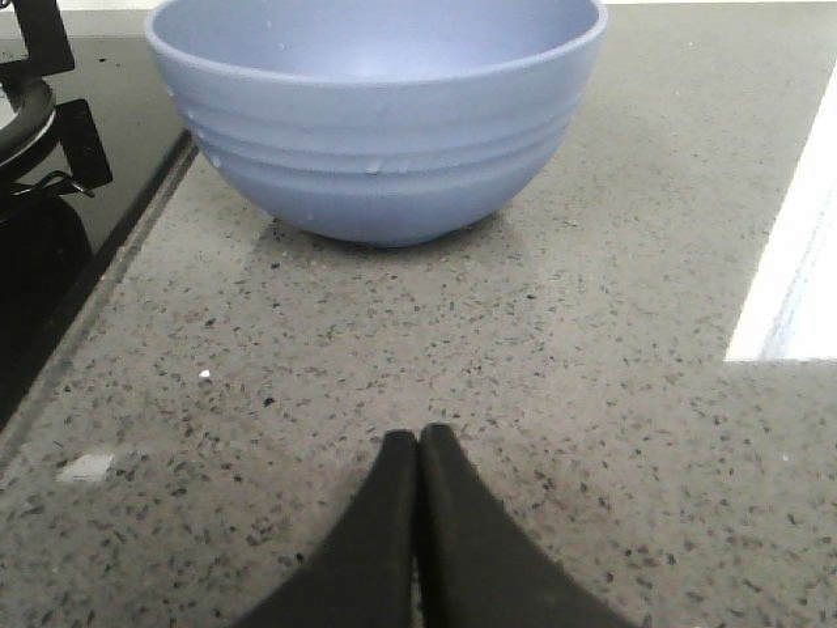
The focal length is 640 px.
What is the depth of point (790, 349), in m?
0.192
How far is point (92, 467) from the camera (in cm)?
15.7
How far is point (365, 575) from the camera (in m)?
0.070
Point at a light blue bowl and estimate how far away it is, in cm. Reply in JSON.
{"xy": [381, 145], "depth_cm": 16.1}
